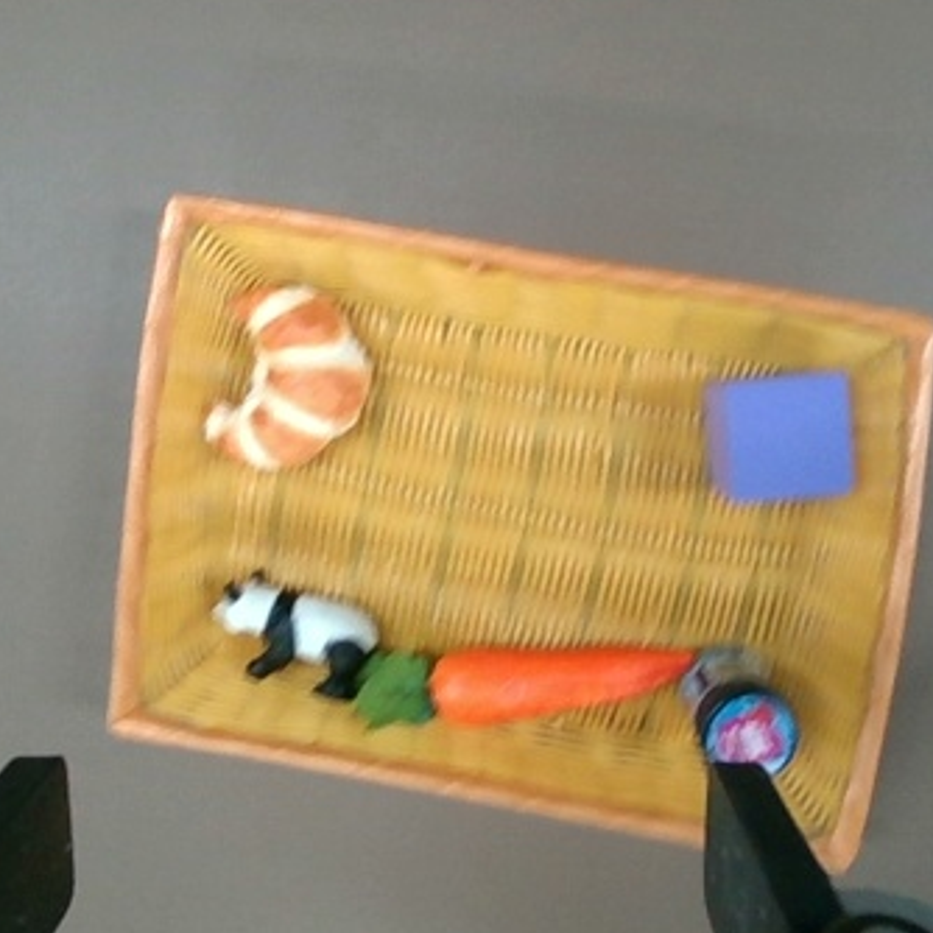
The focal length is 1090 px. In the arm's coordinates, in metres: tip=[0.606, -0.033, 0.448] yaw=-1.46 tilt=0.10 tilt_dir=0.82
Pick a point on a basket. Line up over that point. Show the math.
Basket: at (518, 495)
Going straight down, the gripper lands at: (491, 515)
Gap right in the picture ≈ 0.015 m
Gap up in the picture ≈ 0.011 m
Picture right, in the arm's axes = (cos(yaw), sin(yaw)) = (cos(-1.46), sin(-1.46)) = (0.111, -0.994)
Picture up, in the arm's axes = (-sin(yaw), cos(yaw)) = (0.994, 0.111)
Move = gap right · picture right + gap up · picture up = 0.015 · (0.111, -0.994) + 0.011 · (0.994, 0.111) = (0.013, -0.014) m
Goal = tip + move = (0.606, -0.033) + (0.013, -0.014) = (0.619, -0.047) m
Distance to move = √(0.013² + (-0.014)²) = 0.019 m
Lined up before moving (within 0.02 m)? 0.019 < 0.02, so yes
